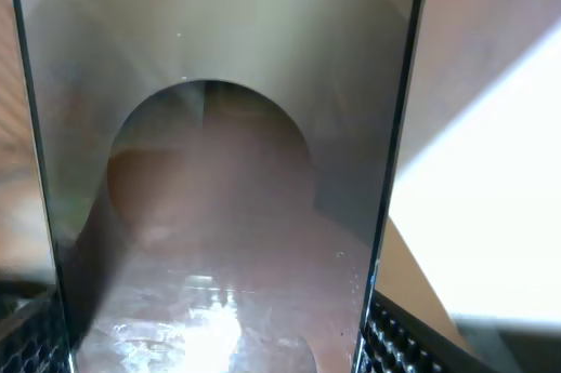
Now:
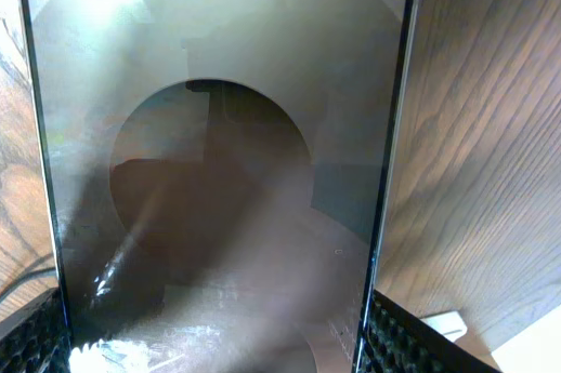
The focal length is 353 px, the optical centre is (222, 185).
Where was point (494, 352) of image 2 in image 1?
hidden
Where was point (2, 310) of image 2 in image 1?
out of view
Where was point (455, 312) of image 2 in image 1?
hidden
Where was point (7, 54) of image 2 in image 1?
out of view
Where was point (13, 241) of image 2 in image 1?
out of view
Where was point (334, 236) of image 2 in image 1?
moved
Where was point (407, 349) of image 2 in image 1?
on the gripper
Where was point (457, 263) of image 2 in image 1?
hidden
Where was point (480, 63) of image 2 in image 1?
out of view
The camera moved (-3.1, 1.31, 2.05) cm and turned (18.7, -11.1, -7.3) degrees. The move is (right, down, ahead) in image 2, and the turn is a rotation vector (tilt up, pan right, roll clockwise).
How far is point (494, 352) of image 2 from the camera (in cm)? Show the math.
Match in image 1: hidden, so can't triangulate
Estimated depth ≈ 81.7 cm
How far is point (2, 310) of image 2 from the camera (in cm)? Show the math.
Match in image 1: out of view, so can't triangulate
Estimated depth ≈ 29.4 cm
